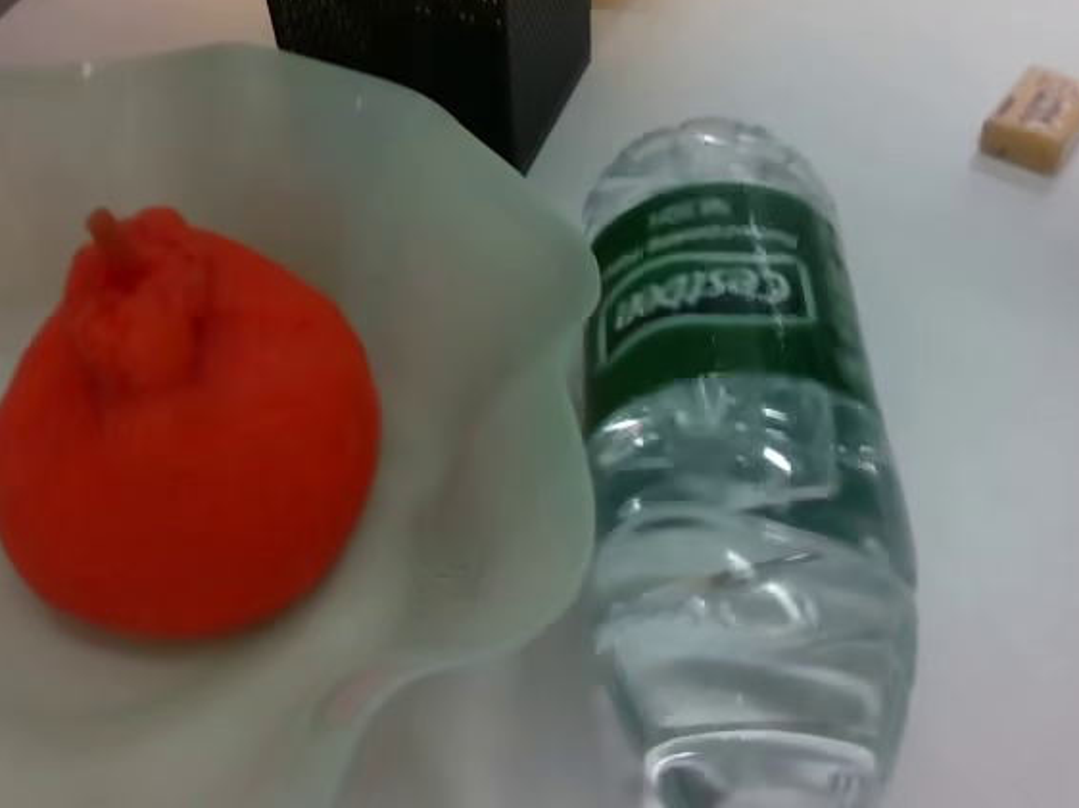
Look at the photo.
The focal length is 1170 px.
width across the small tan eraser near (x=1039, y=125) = 0.9 in
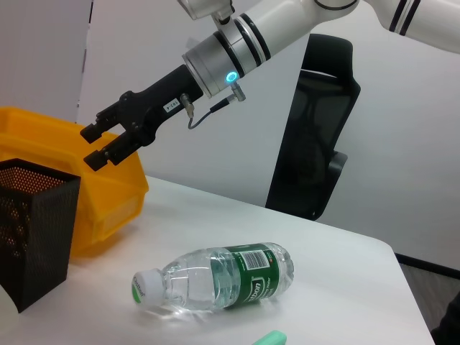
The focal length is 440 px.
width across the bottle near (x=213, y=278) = 2.3 in
